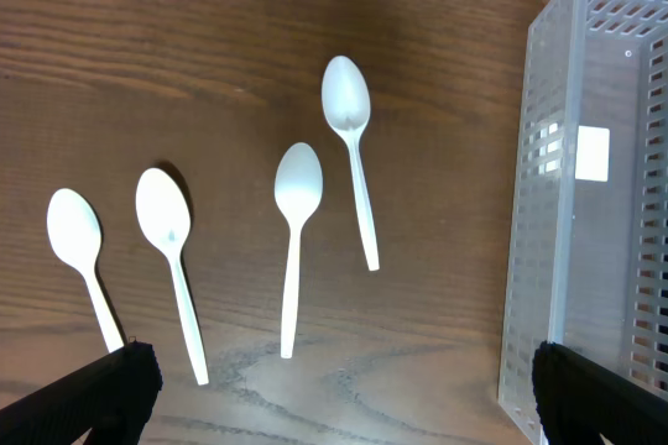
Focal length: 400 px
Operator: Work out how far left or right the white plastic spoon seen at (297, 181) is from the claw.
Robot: Left 3.3 centimeters
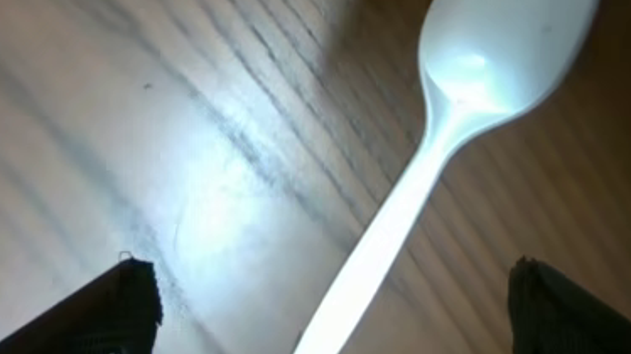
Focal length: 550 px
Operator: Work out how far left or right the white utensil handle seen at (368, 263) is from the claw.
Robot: Right 1.3 centimeters
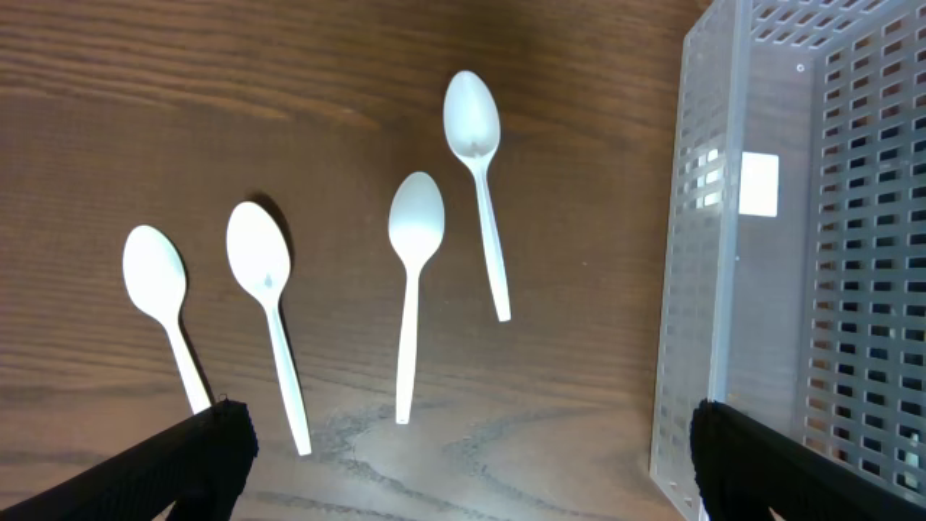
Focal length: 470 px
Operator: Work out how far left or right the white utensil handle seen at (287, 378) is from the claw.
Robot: Left 11.8 centimeters
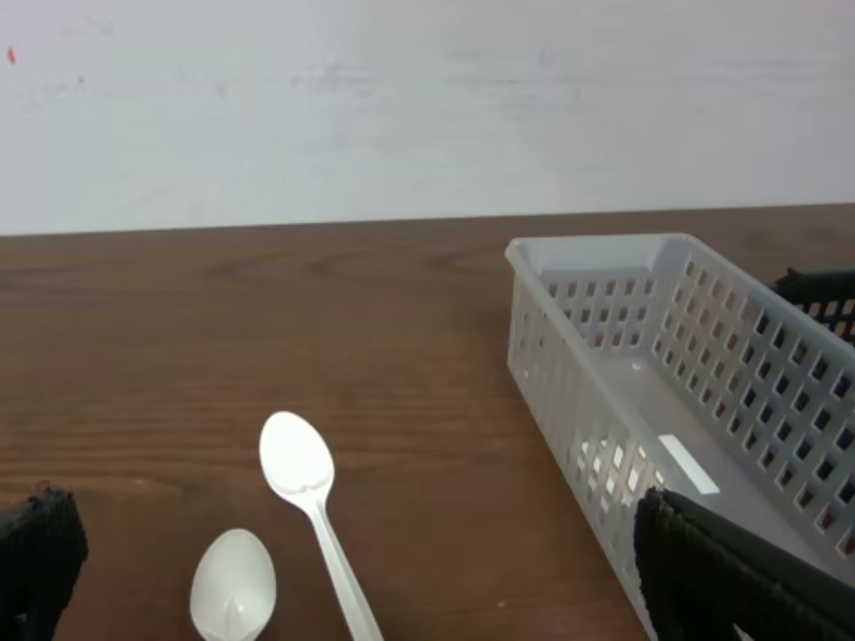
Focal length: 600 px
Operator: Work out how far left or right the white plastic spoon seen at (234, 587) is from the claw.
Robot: Left 5.1 centimeters
